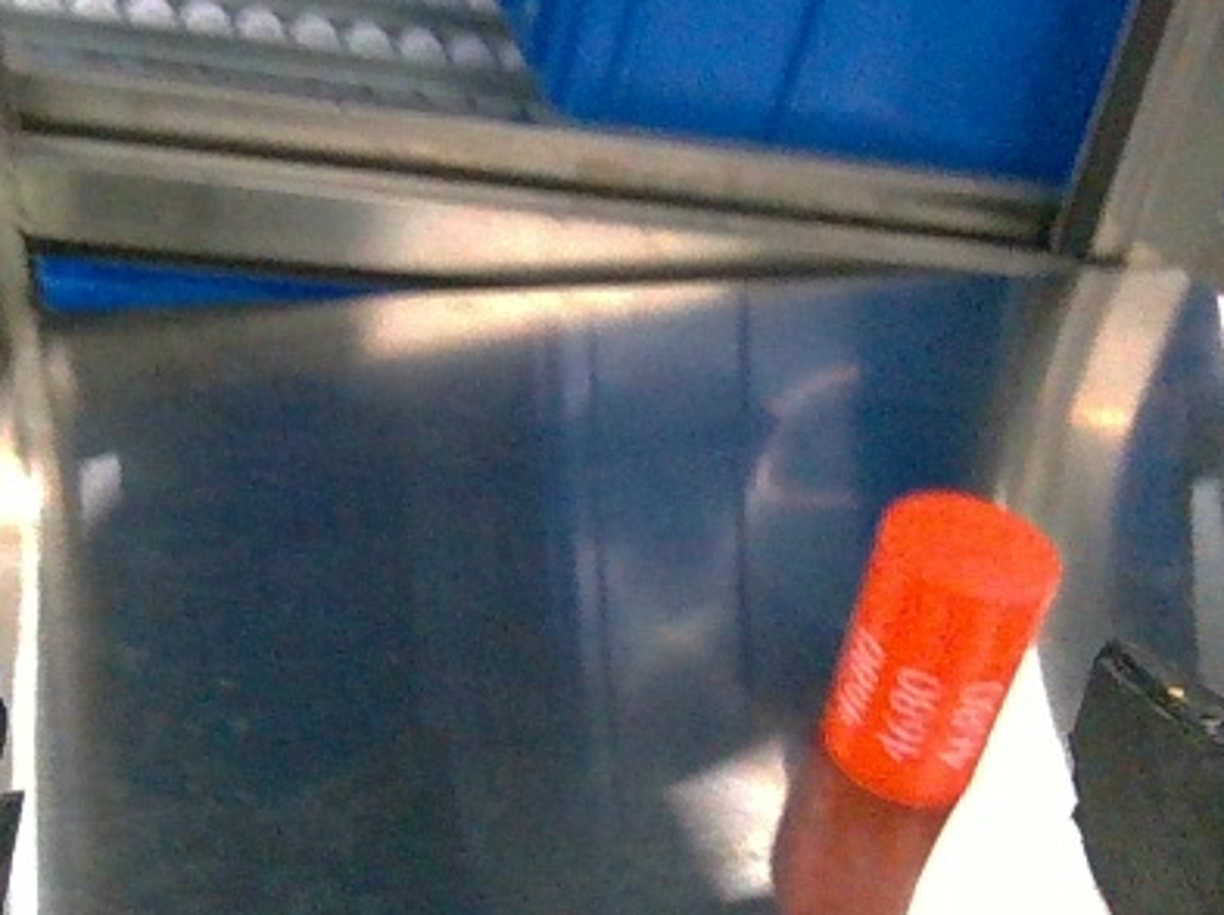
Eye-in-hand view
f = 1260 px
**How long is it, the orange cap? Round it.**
9 cm

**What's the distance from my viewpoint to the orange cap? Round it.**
33 cm

